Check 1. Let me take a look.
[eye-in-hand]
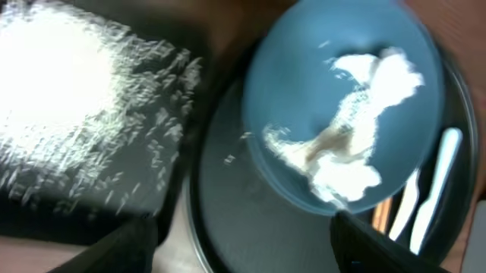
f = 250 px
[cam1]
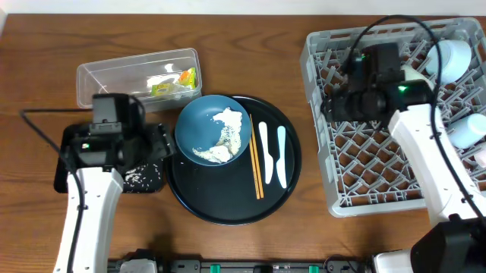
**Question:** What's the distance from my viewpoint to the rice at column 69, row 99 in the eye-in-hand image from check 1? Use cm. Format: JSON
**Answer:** {"value_cm": 20.5}

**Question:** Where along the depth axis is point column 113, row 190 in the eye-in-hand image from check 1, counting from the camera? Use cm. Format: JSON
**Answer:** {"value_cm": 22.2}

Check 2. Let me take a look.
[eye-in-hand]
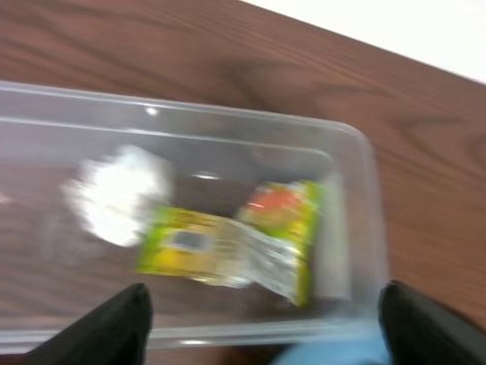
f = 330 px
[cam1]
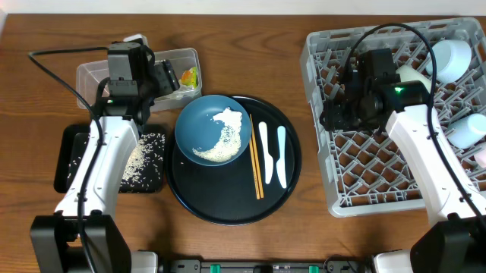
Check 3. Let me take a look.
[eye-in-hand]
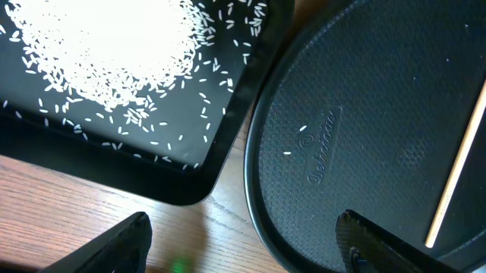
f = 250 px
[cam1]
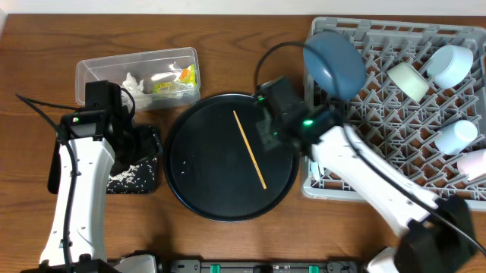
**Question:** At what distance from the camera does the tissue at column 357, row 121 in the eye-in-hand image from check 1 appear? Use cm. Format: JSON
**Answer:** {"value_cm": 27.2}

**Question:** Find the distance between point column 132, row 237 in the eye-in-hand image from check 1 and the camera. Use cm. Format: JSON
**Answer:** {"value_cm": 8.1}

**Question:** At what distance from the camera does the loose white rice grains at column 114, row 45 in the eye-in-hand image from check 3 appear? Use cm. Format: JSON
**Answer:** {"value_cm": 18.8}

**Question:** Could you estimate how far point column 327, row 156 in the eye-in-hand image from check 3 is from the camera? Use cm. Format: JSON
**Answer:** {"value_cm": 24.0}

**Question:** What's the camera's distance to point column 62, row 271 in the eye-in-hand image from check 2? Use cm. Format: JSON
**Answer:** {"value_cm": 24.6}

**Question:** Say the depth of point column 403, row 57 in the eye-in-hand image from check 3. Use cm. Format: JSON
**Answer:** {"value_cm": 21.6}

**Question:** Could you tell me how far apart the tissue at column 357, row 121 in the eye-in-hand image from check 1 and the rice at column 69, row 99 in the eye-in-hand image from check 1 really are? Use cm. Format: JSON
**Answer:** {"value_cm": 28.1}

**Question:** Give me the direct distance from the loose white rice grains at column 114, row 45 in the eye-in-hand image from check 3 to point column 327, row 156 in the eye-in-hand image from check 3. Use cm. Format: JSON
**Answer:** {"value_cm": 20.8}

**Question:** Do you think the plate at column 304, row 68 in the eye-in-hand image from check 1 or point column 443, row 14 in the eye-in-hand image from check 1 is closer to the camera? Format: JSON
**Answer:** {"value": "plate at column 304, row 68 in the eye-in-hand image from check 1"}

